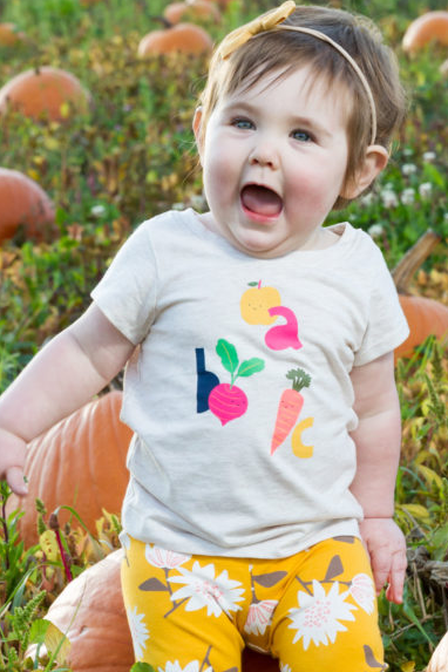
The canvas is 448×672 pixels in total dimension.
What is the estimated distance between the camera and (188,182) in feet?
16.7

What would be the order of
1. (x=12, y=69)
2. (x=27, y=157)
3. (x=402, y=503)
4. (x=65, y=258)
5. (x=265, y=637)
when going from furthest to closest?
(x=12, y=69)
(x=27, y=157)
(x=65, y=258)
(x=402, y=503)
(x=265, y=637)

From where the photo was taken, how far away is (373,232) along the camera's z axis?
4.53 m

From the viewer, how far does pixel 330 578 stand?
206cm

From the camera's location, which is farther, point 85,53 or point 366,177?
point 85,53

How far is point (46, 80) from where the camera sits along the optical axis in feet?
20.3

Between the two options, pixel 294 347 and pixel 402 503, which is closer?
pixel 294 347

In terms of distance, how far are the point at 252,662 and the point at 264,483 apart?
1.17ft

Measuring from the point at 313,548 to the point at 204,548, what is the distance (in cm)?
20

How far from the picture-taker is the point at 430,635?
237 centimetres

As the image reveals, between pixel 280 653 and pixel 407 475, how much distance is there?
987mm

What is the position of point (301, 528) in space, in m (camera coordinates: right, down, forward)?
(0.14, 0.34, 2.09)

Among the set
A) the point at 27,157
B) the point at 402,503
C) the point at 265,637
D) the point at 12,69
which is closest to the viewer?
the point at 265,637

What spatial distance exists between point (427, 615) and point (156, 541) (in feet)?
2.16

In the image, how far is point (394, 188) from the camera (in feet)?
16.3

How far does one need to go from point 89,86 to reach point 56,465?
411 cm

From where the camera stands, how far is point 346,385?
221 centimetres

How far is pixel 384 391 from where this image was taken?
230 cm

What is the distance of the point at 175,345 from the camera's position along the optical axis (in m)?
2.13

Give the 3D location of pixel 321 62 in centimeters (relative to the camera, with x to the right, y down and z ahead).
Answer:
(17, -49, 209)

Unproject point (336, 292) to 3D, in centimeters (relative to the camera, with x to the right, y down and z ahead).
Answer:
(21, -8, 219)

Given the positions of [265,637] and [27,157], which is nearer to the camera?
[265,637]

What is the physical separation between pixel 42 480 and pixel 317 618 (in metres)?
1.03
